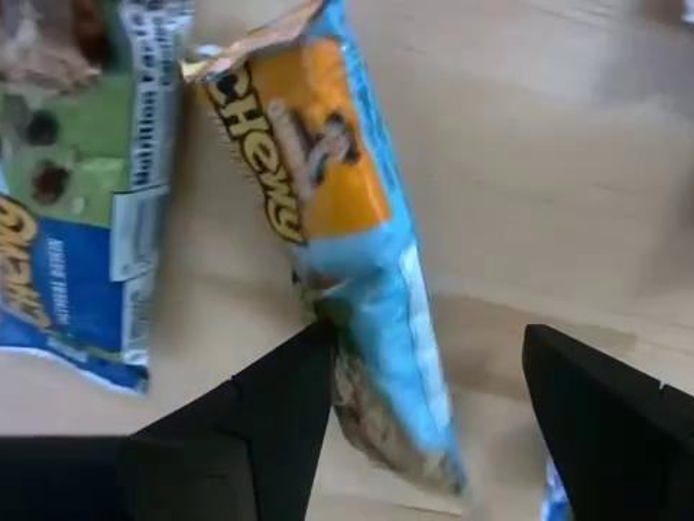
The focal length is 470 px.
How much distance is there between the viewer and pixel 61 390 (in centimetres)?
14.4

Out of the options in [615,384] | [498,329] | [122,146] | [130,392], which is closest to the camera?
[615,384]

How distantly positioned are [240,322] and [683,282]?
0.363 ft

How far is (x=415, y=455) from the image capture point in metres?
0.11

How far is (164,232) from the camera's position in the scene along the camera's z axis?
4.50 inches

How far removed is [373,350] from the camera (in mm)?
101

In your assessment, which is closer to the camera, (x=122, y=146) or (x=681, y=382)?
(x=122, y=146)

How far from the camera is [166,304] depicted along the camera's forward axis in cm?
12.4

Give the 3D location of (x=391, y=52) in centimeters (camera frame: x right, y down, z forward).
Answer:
(0.9, -4.0, 9.0)

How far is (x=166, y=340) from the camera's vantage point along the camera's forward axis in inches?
5.14

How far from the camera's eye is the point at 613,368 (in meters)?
0.08

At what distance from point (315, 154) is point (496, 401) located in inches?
3.45

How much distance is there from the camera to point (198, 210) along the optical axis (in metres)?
0.11

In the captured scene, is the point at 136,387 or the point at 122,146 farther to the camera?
the point at 136,387

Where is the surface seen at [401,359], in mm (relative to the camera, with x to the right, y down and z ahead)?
(12, 22, 102)

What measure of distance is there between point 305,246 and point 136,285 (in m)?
0.04

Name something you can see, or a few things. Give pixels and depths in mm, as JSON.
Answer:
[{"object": "blue-and-orange chewy granola bar", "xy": [341, 246], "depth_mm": 90}, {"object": "wooden table", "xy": [551, 190], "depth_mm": 98}, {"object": "green-and-blue bar", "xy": [67, 180], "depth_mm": 93}]
